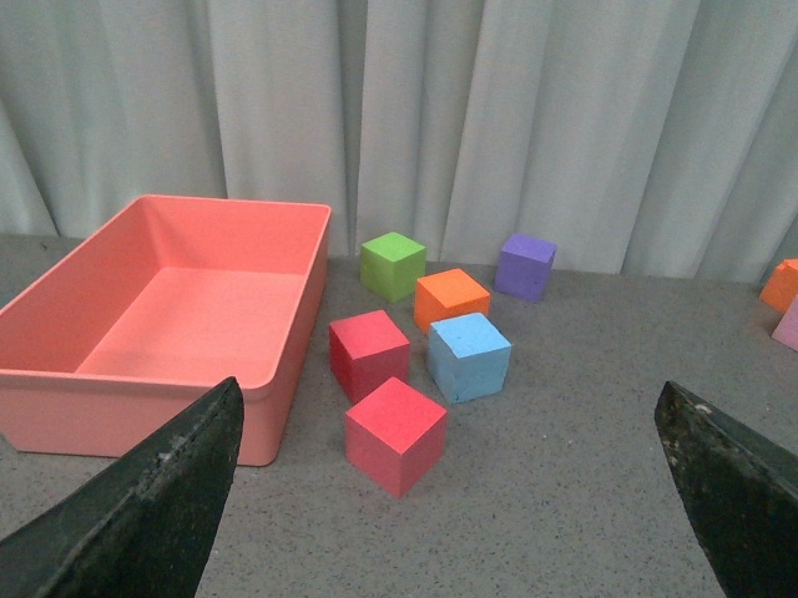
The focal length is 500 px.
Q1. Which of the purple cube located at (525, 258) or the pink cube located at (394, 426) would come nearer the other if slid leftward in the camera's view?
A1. the purple cube

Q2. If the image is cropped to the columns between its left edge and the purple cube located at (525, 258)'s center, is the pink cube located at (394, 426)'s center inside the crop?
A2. yes

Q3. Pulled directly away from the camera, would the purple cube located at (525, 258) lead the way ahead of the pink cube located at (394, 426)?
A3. yes

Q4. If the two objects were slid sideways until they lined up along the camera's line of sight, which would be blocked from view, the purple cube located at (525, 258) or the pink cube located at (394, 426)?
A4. the purple cube

